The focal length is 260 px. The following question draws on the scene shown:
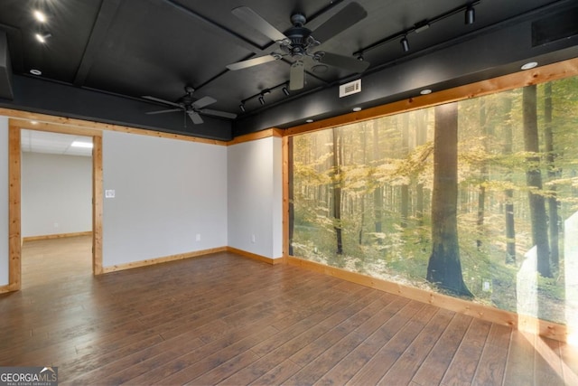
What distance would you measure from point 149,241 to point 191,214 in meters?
0.93

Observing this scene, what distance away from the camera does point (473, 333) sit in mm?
2537

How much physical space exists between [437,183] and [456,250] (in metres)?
0.83

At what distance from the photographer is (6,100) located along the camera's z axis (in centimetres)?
342

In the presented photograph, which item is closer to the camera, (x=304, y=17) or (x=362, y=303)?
(x=304, y=17)

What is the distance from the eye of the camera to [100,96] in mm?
4105

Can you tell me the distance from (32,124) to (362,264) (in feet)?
17.6

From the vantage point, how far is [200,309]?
3025 millimetres

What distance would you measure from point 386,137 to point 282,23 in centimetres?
205

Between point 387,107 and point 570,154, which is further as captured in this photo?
point 387,107

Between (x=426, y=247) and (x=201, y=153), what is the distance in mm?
4600

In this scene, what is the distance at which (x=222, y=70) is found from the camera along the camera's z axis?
3.36 meters

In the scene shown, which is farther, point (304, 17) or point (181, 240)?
point (181, 240)

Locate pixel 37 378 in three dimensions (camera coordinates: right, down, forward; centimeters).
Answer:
(-191, 140, 194)

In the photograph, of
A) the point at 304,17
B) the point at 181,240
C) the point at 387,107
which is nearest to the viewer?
the point at 304,17

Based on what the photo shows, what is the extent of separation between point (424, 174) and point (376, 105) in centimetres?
114

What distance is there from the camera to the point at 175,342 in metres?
2.38

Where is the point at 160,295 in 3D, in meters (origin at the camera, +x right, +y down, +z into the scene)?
(-1.73, 1.38, 3.45)

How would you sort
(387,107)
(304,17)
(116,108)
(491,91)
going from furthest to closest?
(116,108)
(387,107)
(491,91)
(304,17)

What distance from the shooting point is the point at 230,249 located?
5805mm

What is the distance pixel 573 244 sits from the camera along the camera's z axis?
2369 millimetres

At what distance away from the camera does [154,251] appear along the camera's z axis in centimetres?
493

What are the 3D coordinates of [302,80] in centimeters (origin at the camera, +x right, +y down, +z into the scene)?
(14, -114, 259)
